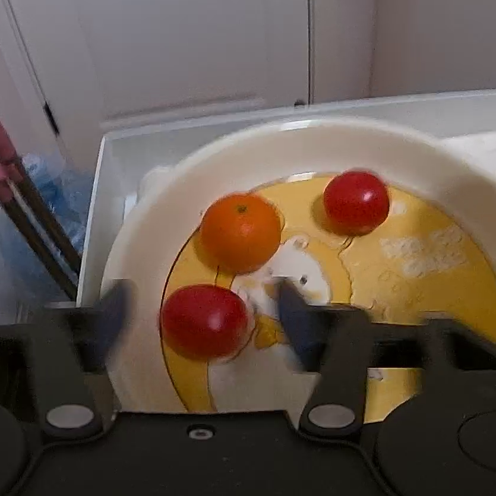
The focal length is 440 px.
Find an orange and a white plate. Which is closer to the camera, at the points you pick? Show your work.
Orange: pixel (238, 226), depth ~ 18.9 cm
White plate: pixel (258, 155), depth ~ 23.3 cm
Comparison: 18.9 < 23.3
Closer: orange
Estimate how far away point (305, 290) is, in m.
0.19
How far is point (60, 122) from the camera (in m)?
1.24
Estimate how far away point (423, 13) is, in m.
0.81
